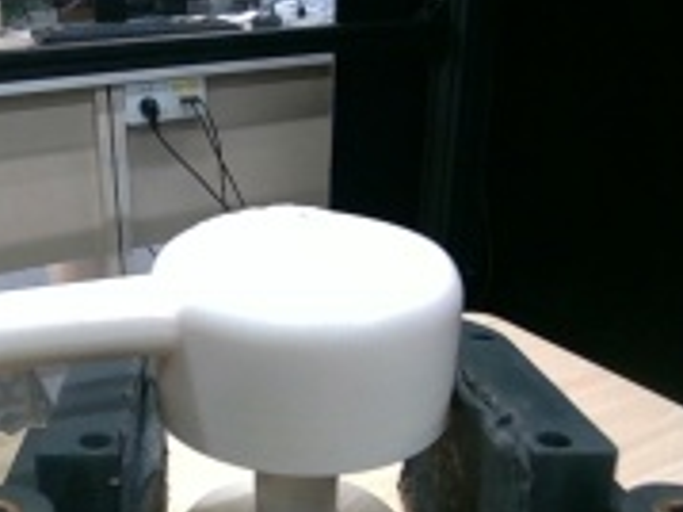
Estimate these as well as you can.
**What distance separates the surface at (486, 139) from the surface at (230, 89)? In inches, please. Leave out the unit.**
21.1

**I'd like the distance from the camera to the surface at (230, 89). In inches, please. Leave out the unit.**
65.9

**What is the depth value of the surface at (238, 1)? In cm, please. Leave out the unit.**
194.4

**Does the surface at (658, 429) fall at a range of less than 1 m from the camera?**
yes

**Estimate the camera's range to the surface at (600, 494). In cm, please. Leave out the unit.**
7.9

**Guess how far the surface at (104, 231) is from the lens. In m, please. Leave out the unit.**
1.630

